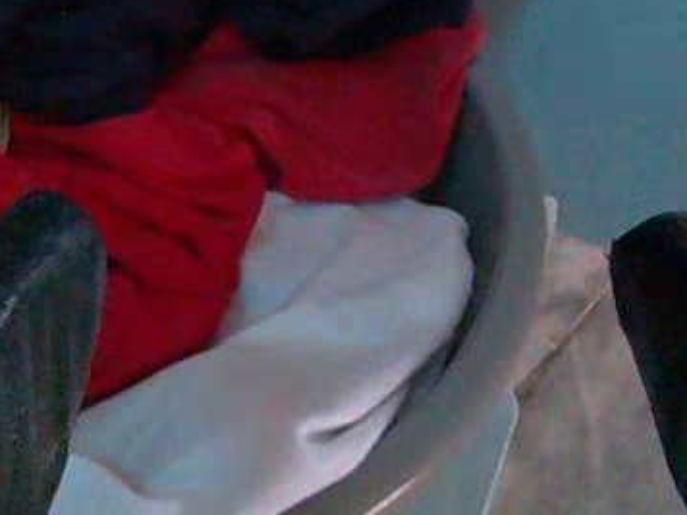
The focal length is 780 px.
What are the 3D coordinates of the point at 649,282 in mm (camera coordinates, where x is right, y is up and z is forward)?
(37, -3, 97)

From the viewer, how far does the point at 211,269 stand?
9.60 inches

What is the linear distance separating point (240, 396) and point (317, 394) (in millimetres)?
19

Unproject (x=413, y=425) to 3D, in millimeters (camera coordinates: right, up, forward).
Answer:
(17, -42, 199)

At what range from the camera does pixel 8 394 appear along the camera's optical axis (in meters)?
0.071

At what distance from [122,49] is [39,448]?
0.652ft

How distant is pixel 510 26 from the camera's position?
37.8 centimetres

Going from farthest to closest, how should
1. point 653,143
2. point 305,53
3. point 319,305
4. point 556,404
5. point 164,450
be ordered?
point 556,404, point 653,143, point 305,53, point 319,305, point 164,450

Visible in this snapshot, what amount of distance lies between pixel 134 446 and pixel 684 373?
0.405 feet

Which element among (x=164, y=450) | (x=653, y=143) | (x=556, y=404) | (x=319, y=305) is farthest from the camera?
(x=556, y=404)

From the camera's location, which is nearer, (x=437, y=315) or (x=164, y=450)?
(x=164, y=450)

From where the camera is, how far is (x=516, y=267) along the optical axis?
246 millimetres

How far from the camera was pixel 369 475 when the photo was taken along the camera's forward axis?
0.184 meters

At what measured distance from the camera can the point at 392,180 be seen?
29.7cm

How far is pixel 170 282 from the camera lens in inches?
9.13

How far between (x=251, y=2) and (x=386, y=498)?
189 mm

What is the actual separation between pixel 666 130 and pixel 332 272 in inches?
8.47

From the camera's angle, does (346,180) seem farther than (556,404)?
No

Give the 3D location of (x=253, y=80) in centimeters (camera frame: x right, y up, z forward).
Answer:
(-3.3, 6.6, 28.5)

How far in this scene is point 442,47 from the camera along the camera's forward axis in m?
0.301

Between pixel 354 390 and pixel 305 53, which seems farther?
pixel 305 53

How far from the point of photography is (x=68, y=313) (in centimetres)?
8.7

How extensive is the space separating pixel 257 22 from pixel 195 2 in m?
0.024
